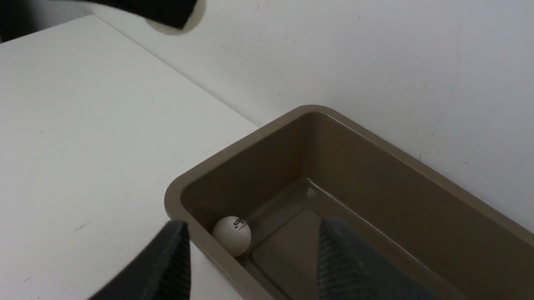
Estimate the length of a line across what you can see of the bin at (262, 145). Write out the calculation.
True size ≈ 29.1 cm
Edge pixels: (165, 204), (483, 202)
Size in the image = √((483 − 165)² + (204 − 202)²) = 318 px
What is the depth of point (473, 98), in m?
0.37
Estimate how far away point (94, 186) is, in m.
0.49
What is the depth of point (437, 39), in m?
0.37
